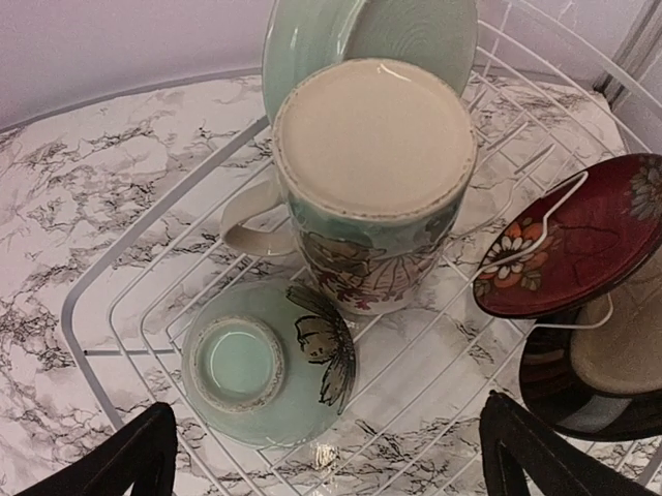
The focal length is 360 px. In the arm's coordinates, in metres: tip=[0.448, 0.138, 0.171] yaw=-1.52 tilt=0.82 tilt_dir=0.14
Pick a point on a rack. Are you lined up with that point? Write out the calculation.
Rack: pixel (70, 310)
Going straight down, the gripper lands at: (343, 399)
Error right in the image ≈ -0.152 m
Error up in the image ≈ 0.043 m
Image right, in the arm's axes = (cos(yaw), sin(yaw)) = (cos(-1.52), sin(-1.52)) = (0.051, -0.999)
Image up, in the arm's axes = (-sin(yaw), cos(yaw)) = (0.999, 0.051)
Move = error right × image right + error up × image up = -0.152 × (0.051, -0.999) + 0.043 × (0.999, 0.051) = (0.035, 0.154) m
Target = tip + move = (0.448, 0.138) + (0.035, 0.154) = (0.483, 0.292) m
Distance to move = √(0.035² + 0.154²) = 0.158 m
Lined up (within 0.02 m)? 0.158 ≥ 0.02, so no
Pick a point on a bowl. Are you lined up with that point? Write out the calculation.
Bowl: pixel (270, 361)
Going straight down, the gripper lands at: (343, 399)
Error right in the image ≈ -0.035 m
Error up in the image ≈ 0.023 m
Image right, in the arm's axes = (cos(yaw), sin(yaw)) = (cos(-1.52), sin(-1.52)) = (0.051, -0.999)
Image up, in the arm's axes = (-sin(yaw), cos(yaw)) = (0.999, 0.051)
Move = error right × image right + error up × image up = -0.035 × (0.051, -0.999) + 0.023 × (0.999, 0.051) = (0.021, 0.036) m
Target = tip + move = (0.448, 0.138) + (0.021, 0.036) = (0.469, 0.174) m
Distance to move = √(0.021² + 0.036²) = 0.042 m
Lined up (within 0.02 m)? 0.042 ≥ 0.02, so no
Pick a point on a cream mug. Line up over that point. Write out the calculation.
Cream mug: pixel (372, 176)
Going straight down, the gripper lands at: (343, 399)
Error right in the image ≈ 0.018 m
Error up in the image ≈ 0.076 m
Image right, in the arm's axes = (cos(yaw), sin(yaw)) = (cos(-1.52), sin(-1.52)) = (0.051, -0.999)
Image up, in the arm's axes = (-sin(yaw), cos(yaw)) = (0.999, 0.051)
Move = error right × image right + error up × image up = 0.018 × (0.051, -0.999) + 0.076 × (0.999, 0.051) = (0.077, -0.014) m
Target = tip + move = (0.448, 0.138) + (0.077, -0.014) = (0.525, 0.124) m
Distance to move = √(0.077² + (-0.014)²) = 0.078 m
Lined up already (within 0.02 m)? 0.078 ≥ 0.02, so no
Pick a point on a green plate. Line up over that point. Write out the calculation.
Green plate: pixel (361, 36)
Going straight down, the gripper lands at: (343, 399)
Error right in the image ≈ 0.022 m
Error up in the image ≈ 0.167 m
Image right, in the arm's axes = (cos(yaw), sin(yaw)) = (cos(-1.52), sin(-1.52)) = (0.051, -0.999)
Image up, in the arm's axes = (-sin(yaw), cos(yaw)) = (0.999, 0.051)
Move = error right × image right + error up × image up = 0.022 × (0.051, -0.999) + 0.167 × (0.999, 0.051) = (0.168, -0.013) m
Target = tip + move = (0.448, 0.138) + (0.168, -0.013) = (0.616, 0.125) m
Distance to move = √(0.168² + (-0.013)²) = 0.169 m
Lined up already (within 0.02 m)? 0.169 ≥ 0.02, so no
